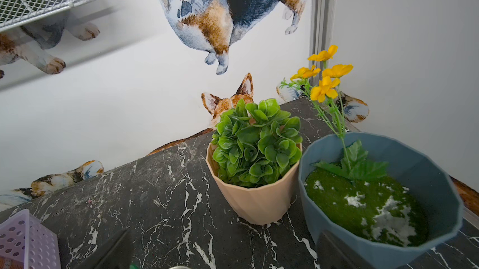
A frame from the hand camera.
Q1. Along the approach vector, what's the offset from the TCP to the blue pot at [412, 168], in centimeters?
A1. 11.5 cm

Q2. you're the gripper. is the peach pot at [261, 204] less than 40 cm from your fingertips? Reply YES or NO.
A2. YES

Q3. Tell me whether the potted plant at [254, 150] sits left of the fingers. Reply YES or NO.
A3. NO

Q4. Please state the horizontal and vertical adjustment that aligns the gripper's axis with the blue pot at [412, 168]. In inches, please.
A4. right by 8.5 in, down by 1.7 in

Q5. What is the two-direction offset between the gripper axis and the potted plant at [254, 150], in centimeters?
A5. right by 3.6 cm, down by 4.3 cm

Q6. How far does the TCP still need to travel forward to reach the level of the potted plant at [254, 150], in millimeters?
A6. 146 mm

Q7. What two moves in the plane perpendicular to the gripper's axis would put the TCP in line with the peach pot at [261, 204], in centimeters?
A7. right by 4.6 cm, down by 10.0 cm

